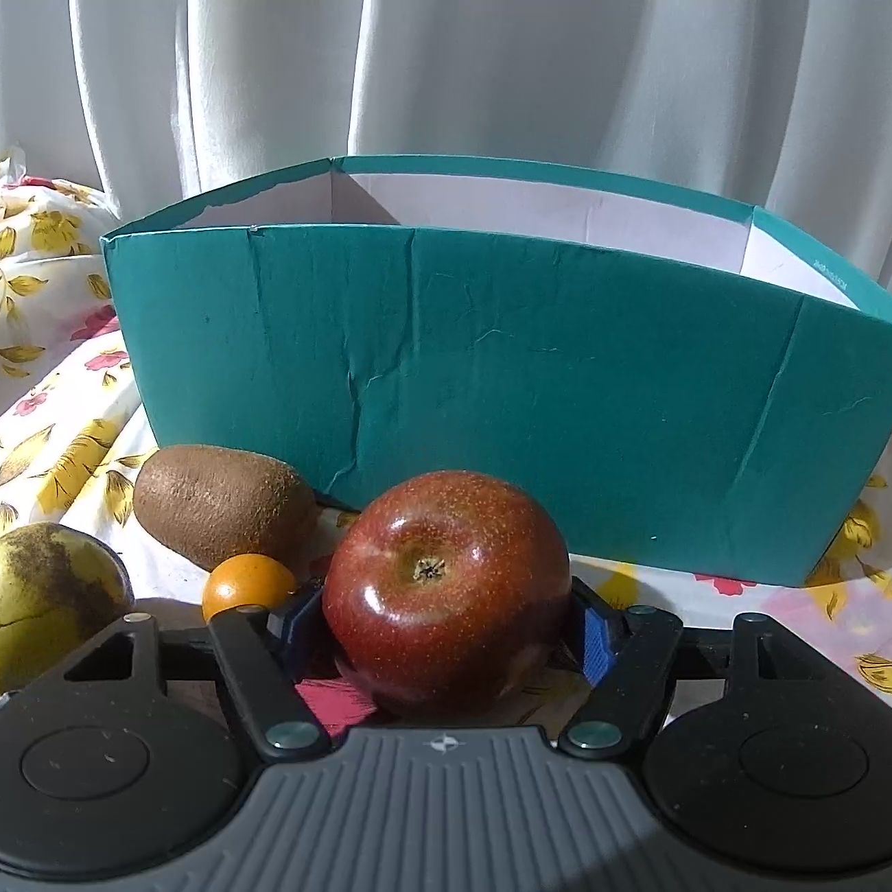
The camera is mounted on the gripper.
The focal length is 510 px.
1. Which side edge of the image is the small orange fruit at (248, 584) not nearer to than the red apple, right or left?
right
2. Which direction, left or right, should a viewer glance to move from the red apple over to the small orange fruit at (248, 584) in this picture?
left
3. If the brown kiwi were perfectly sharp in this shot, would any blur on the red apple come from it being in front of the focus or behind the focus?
in front of the focus
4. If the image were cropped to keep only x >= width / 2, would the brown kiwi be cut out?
yes
